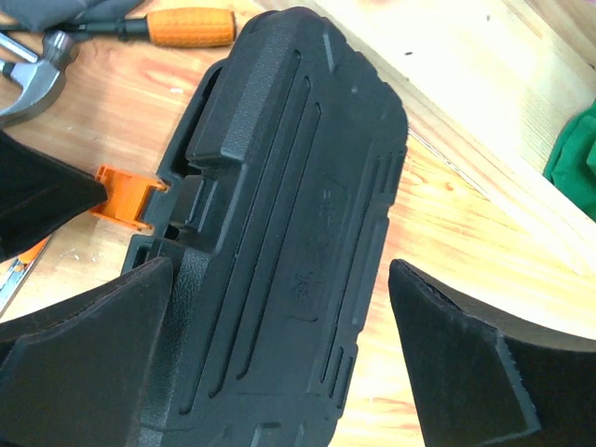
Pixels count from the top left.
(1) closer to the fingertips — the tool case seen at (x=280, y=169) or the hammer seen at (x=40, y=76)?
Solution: tool case
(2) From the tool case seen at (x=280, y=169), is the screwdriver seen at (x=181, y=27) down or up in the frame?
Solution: up
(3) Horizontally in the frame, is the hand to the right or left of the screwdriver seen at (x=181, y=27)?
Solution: right
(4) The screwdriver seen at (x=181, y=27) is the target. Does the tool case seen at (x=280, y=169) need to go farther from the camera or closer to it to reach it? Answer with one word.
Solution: farther
